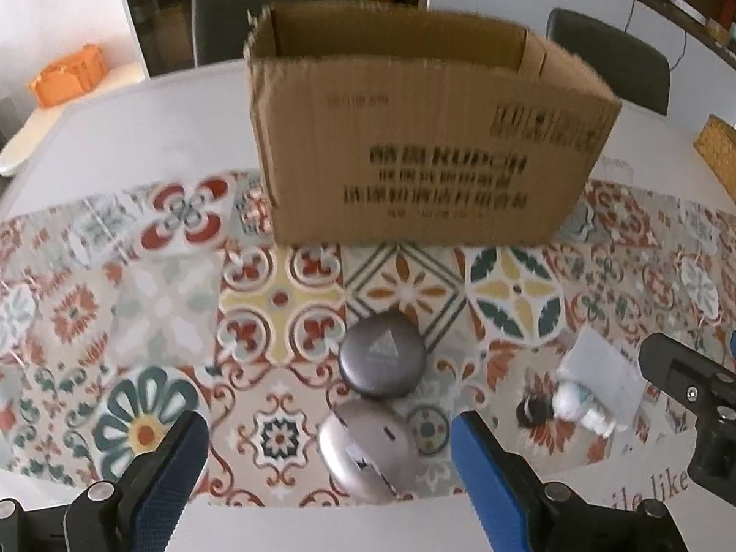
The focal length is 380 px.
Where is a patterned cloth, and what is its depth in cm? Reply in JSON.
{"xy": [113, 313], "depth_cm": 26.2}
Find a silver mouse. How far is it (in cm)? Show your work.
Position in the image: (368, 449)
Edges: (331, 472), (409, 427)
Size in pixels = sqrt((409 - 331)**2 + (472 - 427)**2) = 90 px
True size ~ 4.8 cm
Depth = focal length * true size / size in pixels = 380 * 4.8 / 90 = 20.3 cm
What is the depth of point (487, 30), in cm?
22.9
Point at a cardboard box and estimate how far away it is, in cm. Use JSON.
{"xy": [399, 123], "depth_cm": 17.9}
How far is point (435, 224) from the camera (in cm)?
25.7
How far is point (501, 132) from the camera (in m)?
0.18
